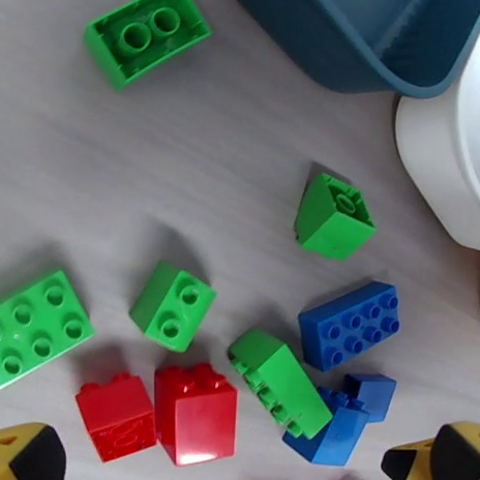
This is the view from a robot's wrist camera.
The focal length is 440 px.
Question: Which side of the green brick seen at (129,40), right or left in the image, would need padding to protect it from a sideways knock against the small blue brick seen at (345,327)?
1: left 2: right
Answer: 2

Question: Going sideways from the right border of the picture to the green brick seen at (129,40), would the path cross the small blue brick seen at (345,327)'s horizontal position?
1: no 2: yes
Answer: 2

